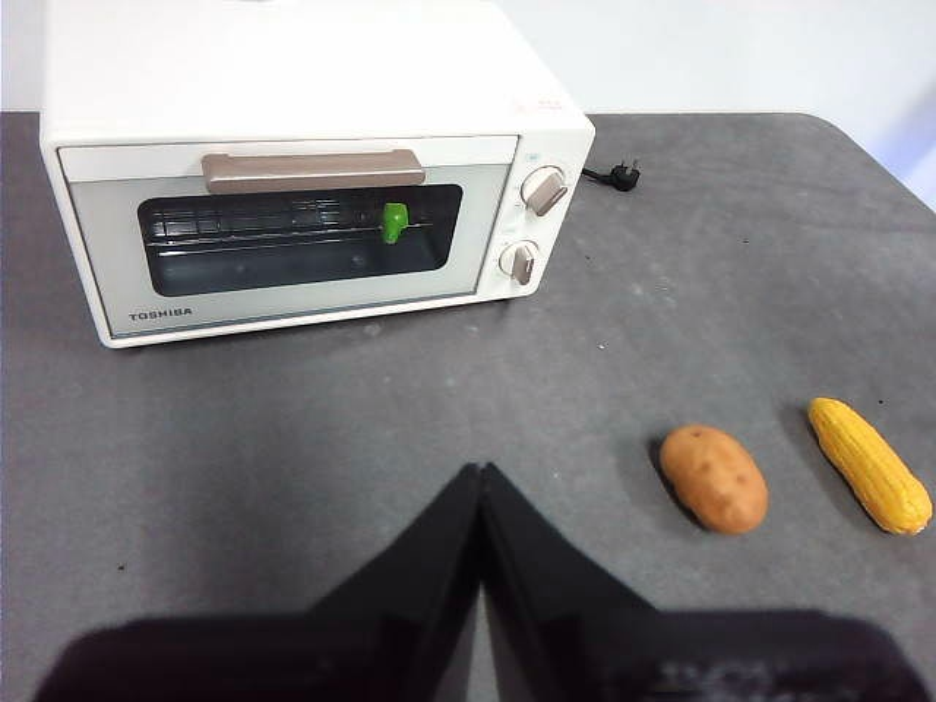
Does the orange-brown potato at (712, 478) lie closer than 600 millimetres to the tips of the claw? yes
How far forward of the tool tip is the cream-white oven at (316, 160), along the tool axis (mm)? about 328 millimetres
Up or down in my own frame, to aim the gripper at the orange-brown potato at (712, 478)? down
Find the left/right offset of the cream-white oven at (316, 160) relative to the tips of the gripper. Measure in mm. left by 103 millimetres
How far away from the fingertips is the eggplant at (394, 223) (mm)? about 407 millimetres
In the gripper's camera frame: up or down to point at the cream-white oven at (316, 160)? up
